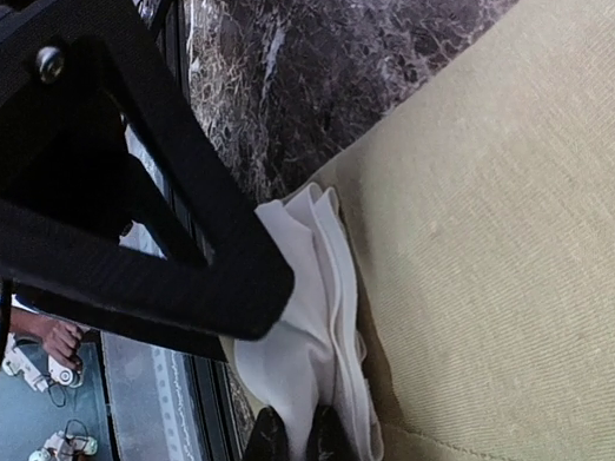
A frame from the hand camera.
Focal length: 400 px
is the camera less than 200 mm away from the underwear near 517,249
yes

Along the optical axis, what's the offset from pixel 514,61 to pixel 407,133?
22 mm

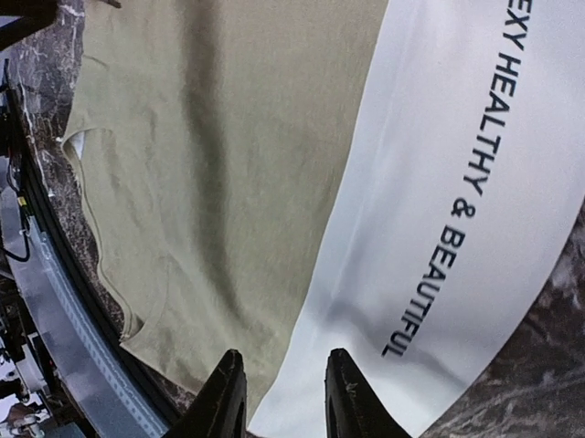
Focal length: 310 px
is the camera less than 100 mm away from pixel 440,109
yes

Along the optical axis, what's the offset from pixel 254,101 to pixel 97,305?
133 mm

